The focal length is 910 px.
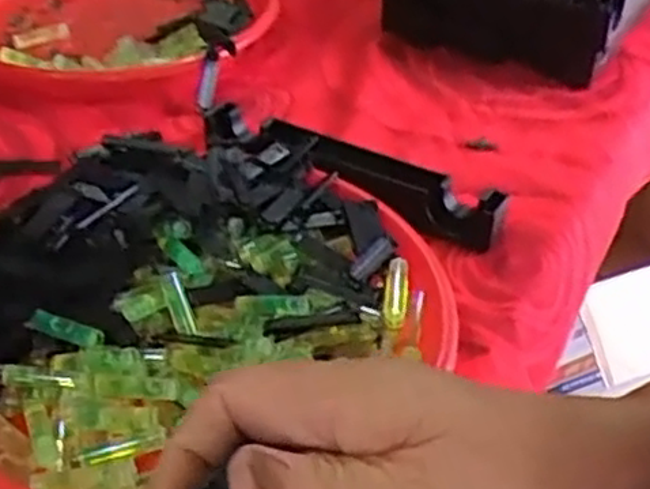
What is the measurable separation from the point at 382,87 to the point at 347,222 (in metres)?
0.199

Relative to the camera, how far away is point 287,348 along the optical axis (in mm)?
430

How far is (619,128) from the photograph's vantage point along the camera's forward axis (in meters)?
0.649

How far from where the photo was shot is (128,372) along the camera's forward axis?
16.30 inches

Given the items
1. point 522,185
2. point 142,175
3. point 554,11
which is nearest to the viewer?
point 142,175

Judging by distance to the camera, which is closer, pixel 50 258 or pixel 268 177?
pixel 50 258

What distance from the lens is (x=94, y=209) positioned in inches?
18.36

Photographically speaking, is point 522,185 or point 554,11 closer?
point 522,185

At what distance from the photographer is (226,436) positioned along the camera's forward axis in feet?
0.834

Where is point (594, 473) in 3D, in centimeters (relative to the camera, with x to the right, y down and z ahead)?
(7.0, 5.9, 23.4)

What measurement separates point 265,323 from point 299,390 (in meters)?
0.191

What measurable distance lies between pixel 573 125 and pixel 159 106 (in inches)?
11.45

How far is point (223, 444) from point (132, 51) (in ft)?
1.488

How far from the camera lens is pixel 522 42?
68.0 centimetres

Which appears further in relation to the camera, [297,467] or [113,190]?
[113,190]

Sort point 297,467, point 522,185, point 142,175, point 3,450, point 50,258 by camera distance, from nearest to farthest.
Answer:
1. point 297,467
2. point 3,450
3. point 50,258
4. point 142,175
5. point 522,185

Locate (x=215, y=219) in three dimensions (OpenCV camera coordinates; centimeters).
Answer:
(-5.6, -1.3, 47.0)

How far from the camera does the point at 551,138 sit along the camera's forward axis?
2.048 feet

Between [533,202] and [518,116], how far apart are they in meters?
0.106

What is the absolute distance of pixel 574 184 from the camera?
580 mm

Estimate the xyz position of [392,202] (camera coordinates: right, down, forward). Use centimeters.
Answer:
(3.8, -2.4, 51.9)

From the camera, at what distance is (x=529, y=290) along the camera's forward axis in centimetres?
50.0

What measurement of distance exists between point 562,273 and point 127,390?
0.260 metres
